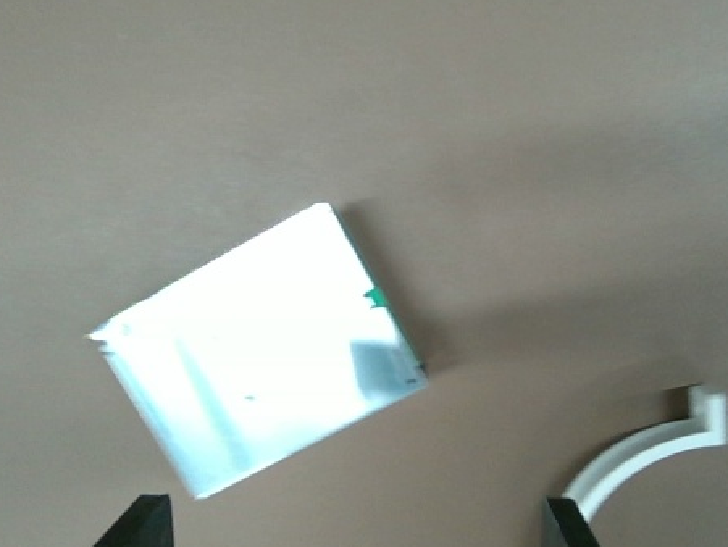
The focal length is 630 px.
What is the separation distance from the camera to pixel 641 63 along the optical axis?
11.85 inches

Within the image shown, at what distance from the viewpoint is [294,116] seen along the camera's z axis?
12.63 inches

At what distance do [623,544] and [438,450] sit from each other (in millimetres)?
115

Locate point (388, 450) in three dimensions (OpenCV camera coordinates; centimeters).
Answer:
(1.3, 9.7, 33.8)

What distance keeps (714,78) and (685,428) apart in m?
0.174

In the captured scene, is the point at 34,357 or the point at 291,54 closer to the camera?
the point at 291,54

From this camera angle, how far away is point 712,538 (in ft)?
1.067

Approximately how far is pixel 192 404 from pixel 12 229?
141mm

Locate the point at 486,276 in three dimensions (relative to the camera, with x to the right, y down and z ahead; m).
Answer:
(0.064, 0.002, 0.321)

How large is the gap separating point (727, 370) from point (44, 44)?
39.0cm

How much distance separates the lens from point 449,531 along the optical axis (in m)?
0.340

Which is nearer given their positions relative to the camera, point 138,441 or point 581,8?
point 581,8

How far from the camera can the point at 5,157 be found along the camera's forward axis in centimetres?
33.8

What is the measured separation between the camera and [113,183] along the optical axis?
1.096 ft

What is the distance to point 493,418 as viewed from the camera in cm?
33.0

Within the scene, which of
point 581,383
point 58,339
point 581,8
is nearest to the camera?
point 581,8

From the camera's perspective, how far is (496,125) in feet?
1.022

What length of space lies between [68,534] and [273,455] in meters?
0.152

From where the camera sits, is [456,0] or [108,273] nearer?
[456,0]

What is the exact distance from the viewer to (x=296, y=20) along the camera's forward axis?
315 mm

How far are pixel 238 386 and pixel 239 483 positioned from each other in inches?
3.14

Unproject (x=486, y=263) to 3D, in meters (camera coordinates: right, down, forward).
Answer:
(0.063, -0.005, 0.320)

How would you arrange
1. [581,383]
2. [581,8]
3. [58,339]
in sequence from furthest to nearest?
[58,339]
[581,383]
[581,8]
